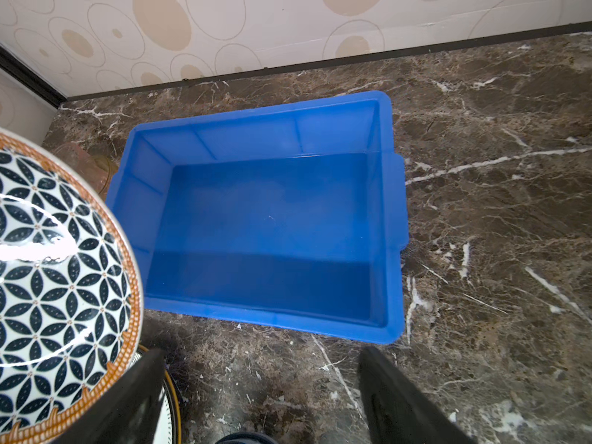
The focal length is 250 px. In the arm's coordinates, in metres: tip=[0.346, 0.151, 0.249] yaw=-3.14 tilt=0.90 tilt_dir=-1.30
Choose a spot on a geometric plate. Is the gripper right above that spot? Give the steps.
Geometric plate: at (10, 276)
Where the gripper would land: (320, 337)
Gap right in the picture ≈ -0.183 m
Gap up in the picture ≈ 0.041 m
Picture right, in the arm's axes = (cos(yaw), sin(yaw)) = (cos(-3.14), sin(-3.14)) = (-1.000, -0.002)
Picture up, in the arm's axes = (-sin(yaw), cos(yaw)) = (0.002, -1.000)
Move = gap right * picture right + gap up * picture up = -0.183 * (-1.000, -0.002) + 0.041 * (0.002, -1.000) = (0.183, -0.041) m
Target = tip + move = (0.346, 0.151) + (0.183, -0.041) = (0.529, 0.110) m
Length of the move = sqrt(0.183^2 + (-0.041)^2) = 0.188 m
Lined up (within 0.02 m)? 0.188 >= 0.02, so no
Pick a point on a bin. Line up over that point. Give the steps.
Bin: at (395, 230)
Where the gripper would land: (320, 337)
Gap right in the picture ≈ 0.084 m
Gap up in the picture ≈ 0.087 m
Picture right, in the arm's axes = (cos(yaw), sin(yaw)) = (cos(-3.14), sin(-3.14)) = (-1.000, -0.002)
Picture up, in the arm's axes = (-sin(yaw), cos(yaw)) = (0.002, -1.000)
Move = gap right * picture right + gap up * picture up = 0.084 * (-1.000, -0.002) + 0.087 * (0.002, -1.000) = (-0.084, -0.087) m
Target = tip + move = (0.346, 0.151) + (-0.084, -0.087) = (0.262, 0.064) m
Length of the move = sqrt((-0.084)^2 + (-0.087)^2) = 0.121 m
Lined up before the move (within 0.02 m)? 0.121 >= 0.02, so no
